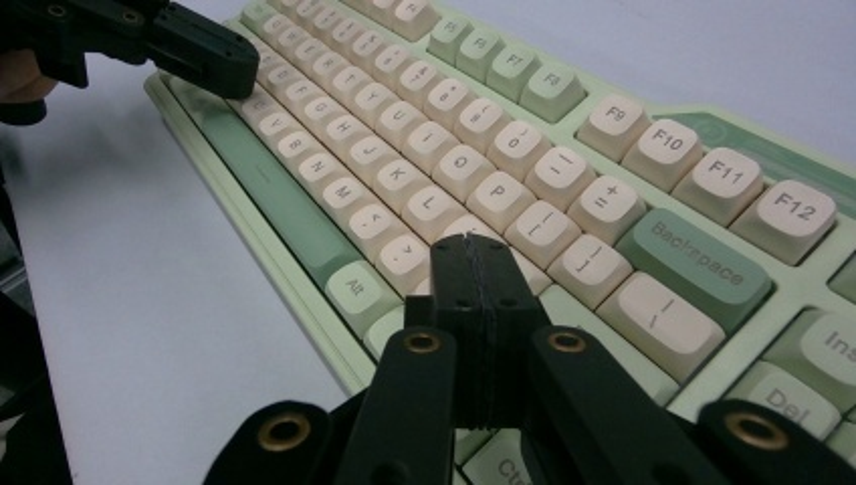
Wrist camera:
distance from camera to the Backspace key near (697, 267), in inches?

Approximately 4.6 in

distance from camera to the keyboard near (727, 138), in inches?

Approximately 5.5 in

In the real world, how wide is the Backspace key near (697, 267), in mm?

Approximately 18 mm

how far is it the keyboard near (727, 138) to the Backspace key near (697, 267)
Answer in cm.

Approximately 5.3 cm

